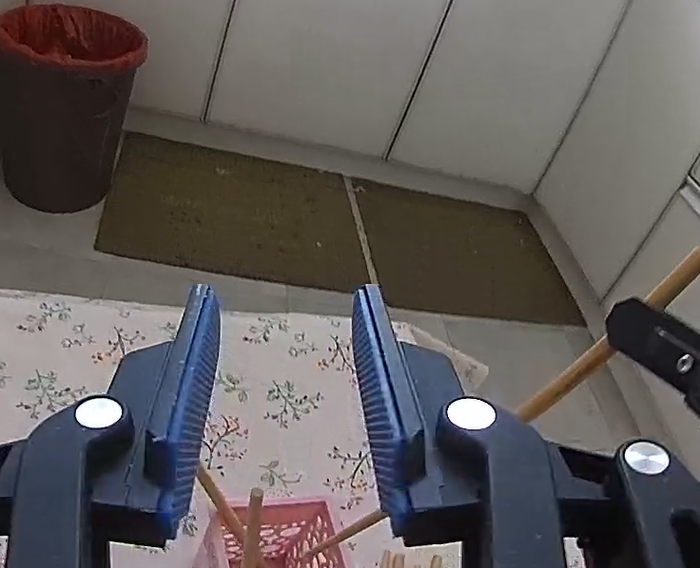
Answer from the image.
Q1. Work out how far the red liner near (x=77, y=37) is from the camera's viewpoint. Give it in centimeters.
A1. 87.9 centimeters

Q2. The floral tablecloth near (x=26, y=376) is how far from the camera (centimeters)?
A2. 41.8 centimeters

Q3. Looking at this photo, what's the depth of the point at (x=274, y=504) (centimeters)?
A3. 33.3 centimeters

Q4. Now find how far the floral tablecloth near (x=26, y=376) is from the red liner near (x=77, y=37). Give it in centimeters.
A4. 71.8 centimeters

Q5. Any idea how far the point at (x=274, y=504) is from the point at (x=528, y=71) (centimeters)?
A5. 107.9 centimeters

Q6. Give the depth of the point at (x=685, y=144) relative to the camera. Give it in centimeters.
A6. 92.6 centimeters

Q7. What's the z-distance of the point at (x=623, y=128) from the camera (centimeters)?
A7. 109.3 centimeters

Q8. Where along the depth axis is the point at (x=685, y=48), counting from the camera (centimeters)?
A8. 91.6 centimeters

